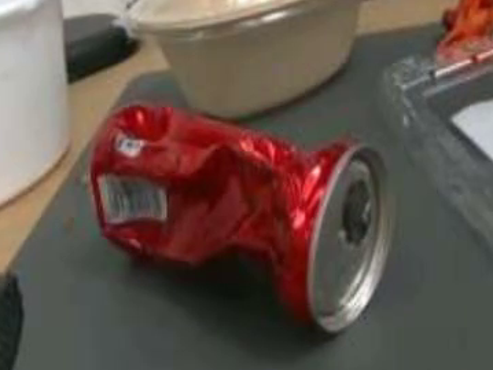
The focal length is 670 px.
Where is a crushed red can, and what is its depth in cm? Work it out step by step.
Position in the image: (191, 187)
Opposite edges: (97, 140), (387, 254)
Apparent size = √((387 − 97)² + (254 − 140)²) = 312 px
Real size ≈ 13.1 cm
Depth = focal length × real size ÷ apparent size = 670 × 13.1 ÷ 312 = 28.1 cm
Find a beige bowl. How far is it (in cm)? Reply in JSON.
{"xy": [254, 22], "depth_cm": 39.3}
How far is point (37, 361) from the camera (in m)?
0.26
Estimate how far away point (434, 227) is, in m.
0.29
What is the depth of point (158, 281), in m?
0.30
